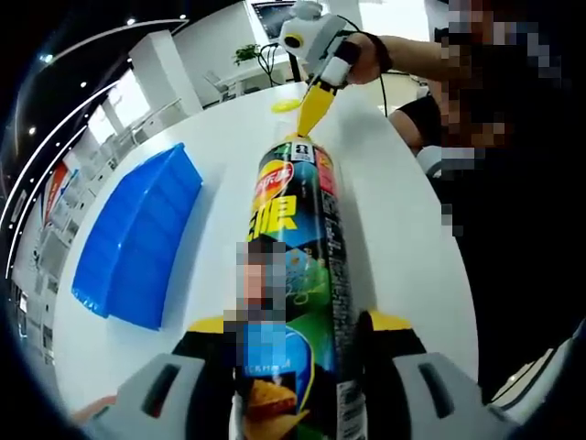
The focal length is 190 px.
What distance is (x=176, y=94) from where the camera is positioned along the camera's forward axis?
106.25 inches

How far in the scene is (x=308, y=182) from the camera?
119 millimetres

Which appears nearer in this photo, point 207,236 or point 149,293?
point 149,293

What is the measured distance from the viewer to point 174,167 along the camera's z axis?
0.196m

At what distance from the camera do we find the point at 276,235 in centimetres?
10.0

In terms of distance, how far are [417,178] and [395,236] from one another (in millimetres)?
87

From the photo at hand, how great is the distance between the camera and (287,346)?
0.066m

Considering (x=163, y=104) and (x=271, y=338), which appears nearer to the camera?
(x=271, y=338)

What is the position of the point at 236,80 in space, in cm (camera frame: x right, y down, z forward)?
(-69.0, -158.1, 161.7)

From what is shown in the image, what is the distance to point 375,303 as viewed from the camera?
0.124 metres

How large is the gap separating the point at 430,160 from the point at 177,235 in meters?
0.481

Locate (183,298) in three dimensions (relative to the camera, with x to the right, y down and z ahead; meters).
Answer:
(-0.116, 0.075, 0.157)

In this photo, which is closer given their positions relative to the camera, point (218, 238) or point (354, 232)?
point (354, 232)

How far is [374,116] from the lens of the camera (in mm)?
286

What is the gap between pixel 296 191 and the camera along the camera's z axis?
11.4cm

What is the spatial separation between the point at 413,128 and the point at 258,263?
75.1cm

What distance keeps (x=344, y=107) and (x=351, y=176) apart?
219 millimetres
